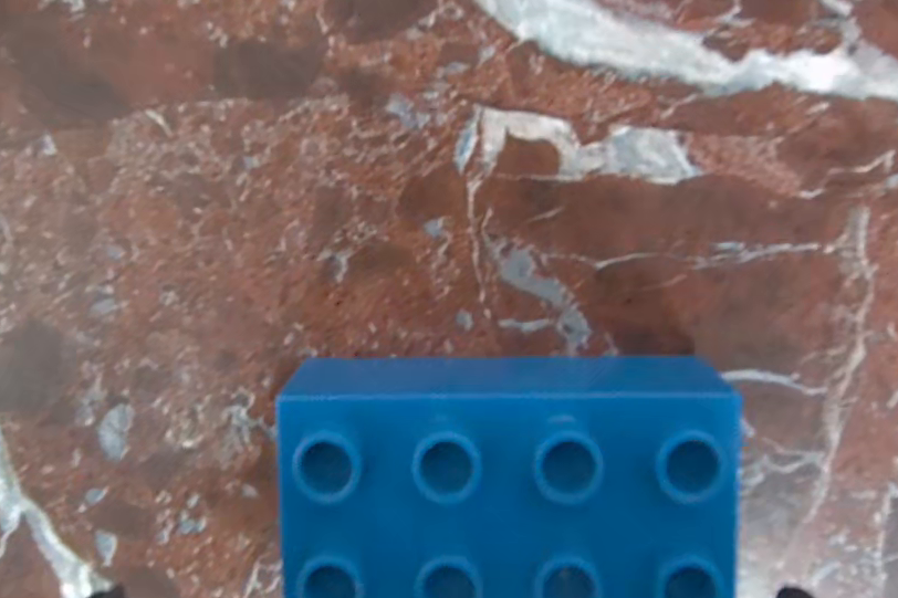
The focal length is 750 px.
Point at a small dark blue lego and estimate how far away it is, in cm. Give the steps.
Pixel: (488, 490)
Edge pixels: (280, 491), (737, 491)
Apparent span = 737 − 280 = 457 px
True span ≈ 6.2 cm
Distance from the camera = focal length × true span ÷ apparent span = 750 × 6.2 ÷ 457 = 10.2 cm
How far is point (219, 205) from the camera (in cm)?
12.0
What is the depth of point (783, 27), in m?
0.11
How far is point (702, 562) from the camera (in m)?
0.10
